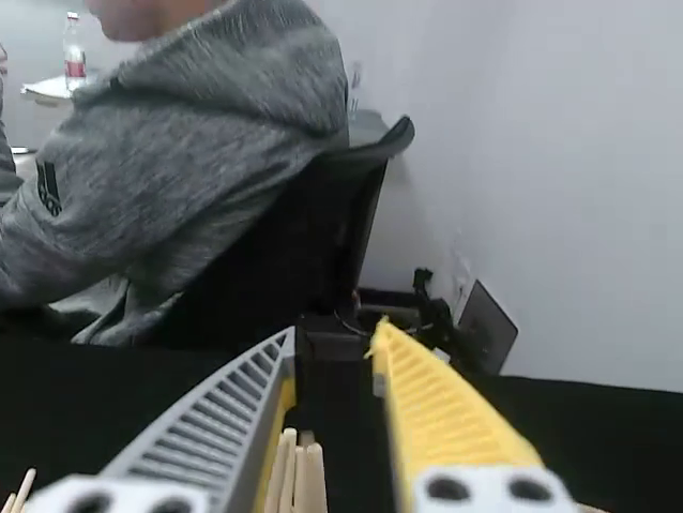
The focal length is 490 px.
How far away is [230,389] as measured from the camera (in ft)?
0.332

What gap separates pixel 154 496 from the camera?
70 millimetres

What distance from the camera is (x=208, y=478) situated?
0.079 metres

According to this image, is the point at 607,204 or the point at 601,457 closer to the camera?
the point at 601,457

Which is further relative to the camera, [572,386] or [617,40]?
[617,40]

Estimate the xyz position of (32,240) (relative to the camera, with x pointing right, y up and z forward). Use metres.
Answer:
(-0.284, 0.015, 0.443)

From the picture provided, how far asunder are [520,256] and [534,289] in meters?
0.117

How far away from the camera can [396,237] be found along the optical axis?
2.120m

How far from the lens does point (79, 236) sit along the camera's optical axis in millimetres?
444

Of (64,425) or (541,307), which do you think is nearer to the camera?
(64,425)

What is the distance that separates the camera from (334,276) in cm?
220.0

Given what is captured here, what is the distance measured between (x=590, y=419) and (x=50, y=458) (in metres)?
0.499

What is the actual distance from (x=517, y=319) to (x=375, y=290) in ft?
2.922

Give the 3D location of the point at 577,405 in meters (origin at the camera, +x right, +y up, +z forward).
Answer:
(0.253, -0.160, 0.533)

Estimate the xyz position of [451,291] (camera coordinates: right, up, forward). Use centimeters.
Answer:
(43.4, -14.0, 193.9)

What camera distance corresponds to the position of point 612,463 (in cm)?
46.5

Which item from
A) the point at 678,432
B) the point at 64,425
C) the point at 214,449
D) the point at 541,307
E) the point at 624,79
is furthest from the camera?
the point at 541,307

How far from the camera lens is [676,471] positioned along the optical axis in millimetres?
471

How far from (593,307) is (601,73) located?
1.701ft

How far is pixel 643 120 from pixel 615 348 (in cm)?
46.3

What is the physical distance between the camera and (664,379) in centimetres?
90.3

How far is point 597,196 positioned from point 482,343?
0.738 metres

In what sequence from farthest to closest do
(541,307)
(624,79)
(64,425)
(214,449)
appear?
(541,307)
(624,79)
(64,425)
(214,449)
